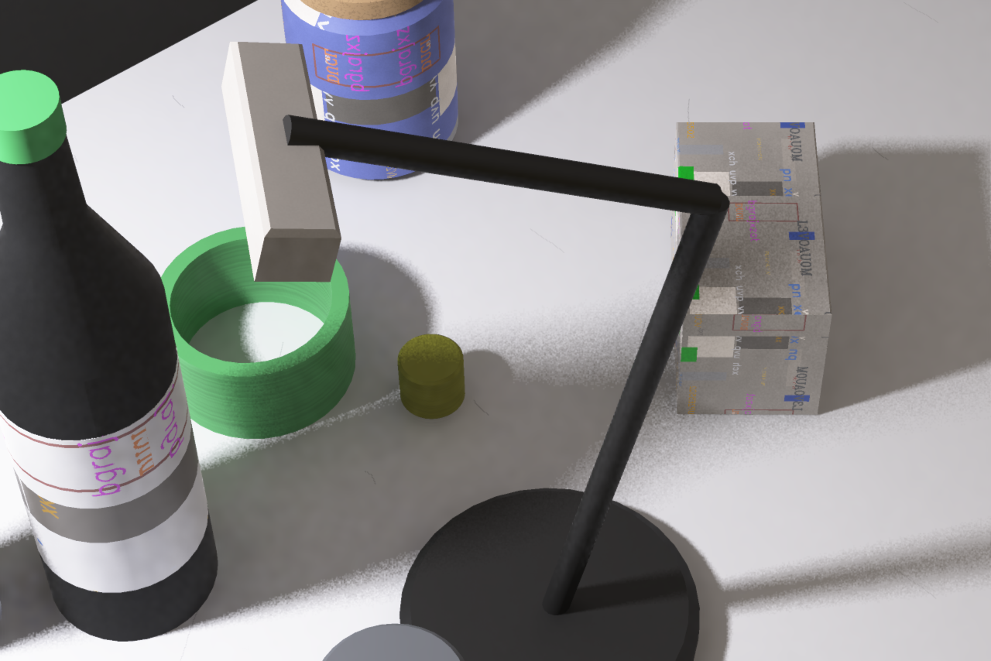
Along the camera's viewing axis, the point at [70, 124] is 124.3cm out.
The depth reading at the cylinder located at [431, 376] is 109.6cm.
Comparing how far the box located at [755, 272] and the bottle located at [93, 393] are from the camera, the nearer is the bottle.
